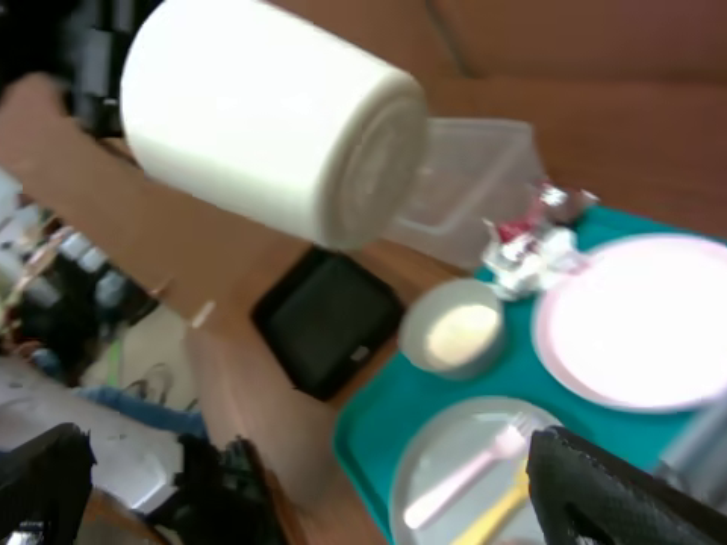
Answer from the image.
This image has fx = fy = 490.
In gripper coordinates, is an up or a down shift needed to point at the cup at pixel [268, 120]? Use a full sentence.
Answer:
For pointing at the cup at pixel [268, 120], the required vertical shift in the gripper's frame is up.
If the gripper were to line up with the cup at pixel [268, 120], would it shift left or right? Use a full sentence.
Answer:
To center on the cup at pixel [268, 120], the arm must translate left.
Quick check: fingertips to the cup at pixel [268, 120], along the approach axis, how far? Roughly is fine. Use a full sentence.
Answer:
Measured along the approach axis, the fingertips are short of the cup at pixel [268, 120] by 6 centimetres.
